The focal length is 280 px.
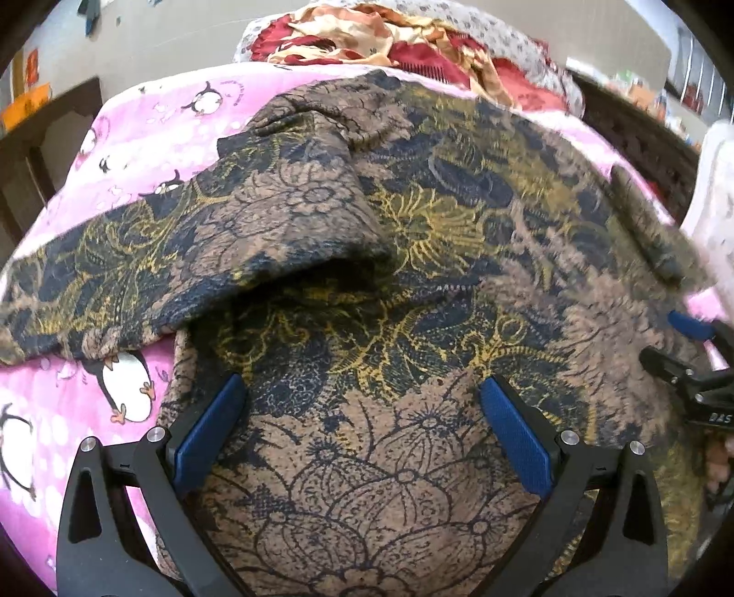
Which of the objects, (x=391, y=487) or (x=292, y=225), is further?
(x=292, y=225)

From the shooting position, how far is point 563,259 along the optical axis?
0.162m

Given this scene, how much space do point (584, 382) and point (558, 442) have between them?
0.270ft

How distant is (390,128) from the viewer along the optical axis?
0.700 feet

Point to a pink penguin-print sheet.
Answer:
(138,133)

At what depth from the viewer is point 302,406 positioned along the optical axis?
108 millimetres

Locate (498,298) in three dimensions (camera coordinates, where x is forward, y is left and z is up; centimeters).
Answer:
(13.8, -7.1, 0.1)

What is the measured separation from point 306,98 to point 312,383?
0.236m

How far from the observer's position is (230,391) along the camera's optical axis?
0.096m

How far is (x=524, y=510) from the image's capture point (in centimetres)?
7.9

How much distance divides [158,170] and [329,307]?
206 mm

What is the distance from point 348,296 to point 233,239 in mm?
59

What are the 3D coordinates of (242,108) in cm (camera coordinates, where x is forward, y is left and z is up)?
(21.1, 11.9, 18.6)

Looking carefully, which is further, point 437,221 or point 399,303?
point 437,221

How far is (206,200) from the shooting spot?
15.3 centimetres

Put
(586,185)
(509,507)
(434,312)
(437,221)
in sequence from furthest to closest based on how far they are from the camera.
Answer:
(586,185) > (437,221) > (434,312) > (509,507)

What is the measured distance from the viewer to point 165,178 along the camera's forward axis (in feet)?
0.574

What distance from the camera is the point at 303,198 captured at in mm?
125
